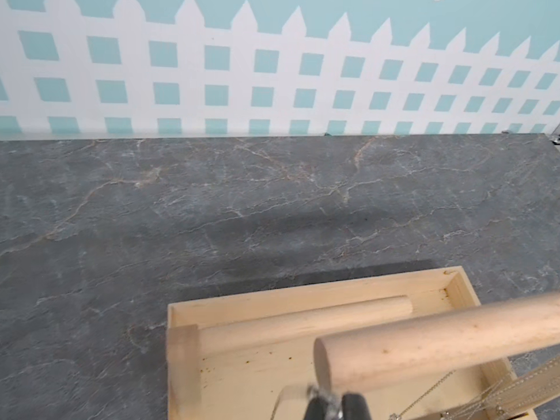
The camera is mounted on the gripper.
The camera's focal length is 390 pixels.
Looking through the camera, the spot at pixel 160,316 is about 14.7 inches away.
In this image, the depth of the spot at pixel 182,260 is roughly 16.2 inches.
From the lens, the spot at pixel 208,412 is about 12.9 inches away.
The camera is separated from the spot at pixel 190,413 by 12.1 inches.
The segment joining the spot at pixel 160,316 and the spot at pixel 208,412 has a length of 3.7 inches.
